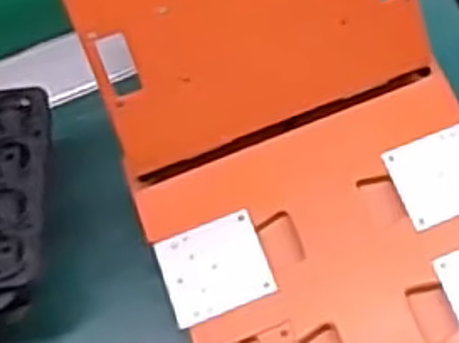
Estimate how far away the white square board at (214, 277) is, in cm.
46.6
